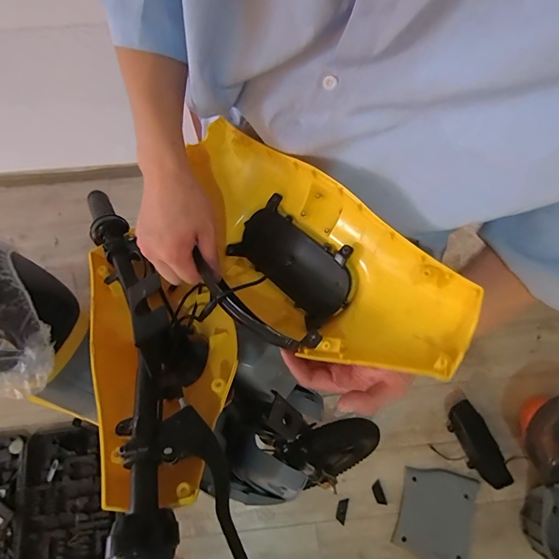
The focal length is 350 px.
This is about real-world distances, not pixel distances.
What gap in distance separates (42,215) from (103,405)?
1539 millimetres

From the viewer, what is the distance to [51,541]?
110.3cm

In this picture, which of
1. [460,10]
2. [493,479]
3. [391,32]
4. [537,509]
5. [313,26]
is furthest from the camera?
[493,479]

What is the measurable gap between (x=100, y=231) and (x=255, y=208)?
0.844 feet

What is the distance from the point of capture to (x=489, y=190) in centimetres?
28.3

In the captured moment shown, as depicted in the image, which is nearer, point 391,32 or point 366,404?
point 391,32

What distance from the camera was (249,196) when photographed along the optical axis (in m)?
0.436

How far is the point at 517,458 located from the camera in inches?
48.94

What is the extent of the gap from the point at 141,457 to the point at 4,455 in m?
1.277

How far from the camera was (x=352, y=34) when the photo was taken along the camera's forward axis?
25.2 centimetres

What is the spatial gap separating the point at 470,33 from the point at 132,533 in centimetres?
42.1

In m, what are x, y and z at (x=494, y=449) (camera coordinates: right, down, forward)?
(0.764, 0.601, 1.250)

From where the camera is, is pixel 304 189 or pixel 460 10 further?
pixel 304 189

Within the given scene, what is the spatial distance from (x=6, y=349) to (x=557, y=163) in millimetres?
825

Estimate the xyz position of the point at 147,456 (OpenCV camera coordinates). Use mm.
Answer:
(-113, 151, 301)

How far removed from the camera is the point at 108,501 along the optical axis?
0.296 meters

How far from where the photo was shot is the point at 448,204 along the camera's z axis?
0.304m

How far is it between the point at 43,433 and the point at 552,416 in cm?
163.4

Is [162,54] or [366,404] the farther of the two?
[162,54]

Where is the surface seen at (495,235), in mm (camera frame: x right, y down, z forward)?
(222, -46, 361)

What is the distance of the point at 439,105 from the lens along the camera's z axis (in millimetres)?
278

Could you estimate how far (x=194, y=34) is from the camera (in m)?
0.280

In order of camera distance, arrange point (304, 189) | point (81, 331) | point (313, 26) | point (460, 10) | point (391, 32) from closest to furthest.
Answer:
point (460, 10) < point (391, 32) < point (313, 26) < point (304, 189) < point (81, 331)
